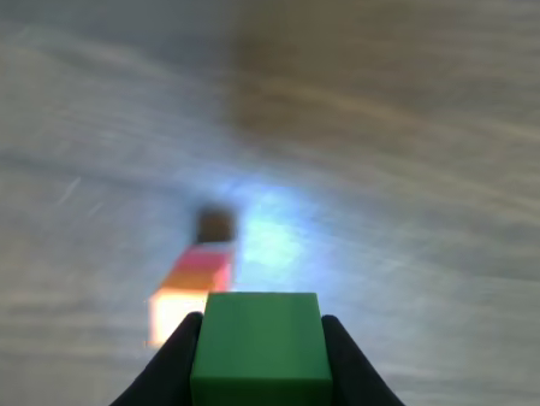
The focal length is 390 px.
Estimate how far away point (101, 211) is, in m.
0.239
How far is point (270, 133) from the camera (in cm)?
22.2
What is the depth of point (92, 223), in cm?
24.1
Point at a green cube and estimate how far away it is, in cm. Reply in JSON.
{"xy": [262, 383], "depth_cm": 7.4}
